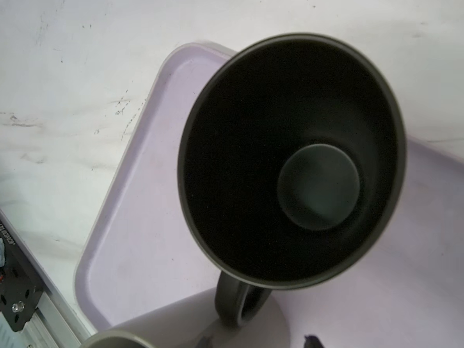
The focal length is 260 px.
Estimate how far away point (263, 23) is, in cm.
21.8
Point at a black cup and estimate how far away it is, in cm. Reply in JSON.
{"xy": [293, 154], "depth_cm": 18.6}
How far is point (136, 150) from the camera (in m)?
0.259
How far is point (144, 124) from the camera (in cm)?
25.4
